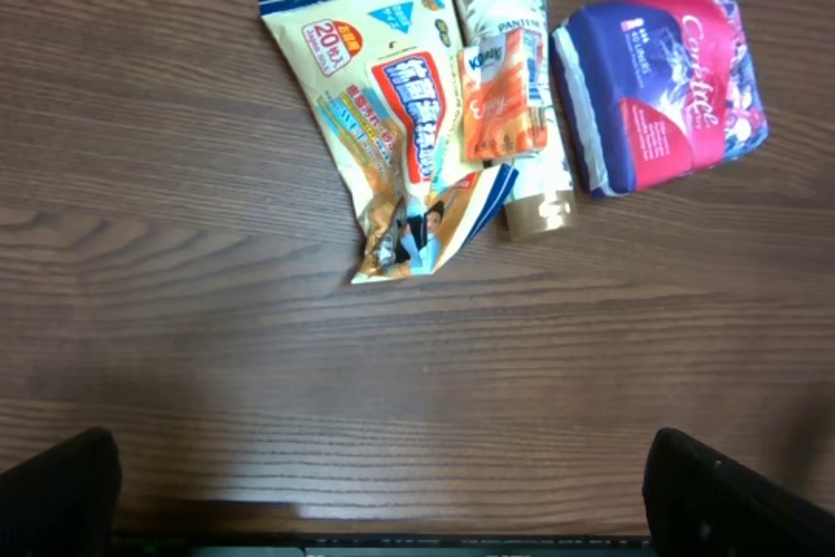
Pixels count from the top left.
**Question:** If image x increased to the left instead, would the x of the blue-and-red Carefree liner pack minus the x of the snack pouch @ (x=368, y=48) be positive or negative?
**Answer:** Negative.

**Question:** If a robot that mixes up left and right were told to grab the one on the left in this view, which of the snack pouch or the blue-and-red Carefree liner pack would it grab?
**Answer:** The blue-and-red Carefree liner pack.

**Question:** If y coordinates were measured upward from the bottom edge of the photo, which of the orange packet @ (x=506, y=132) or the snack pouch would have the smaller y?
**Answer:** The orange packet.

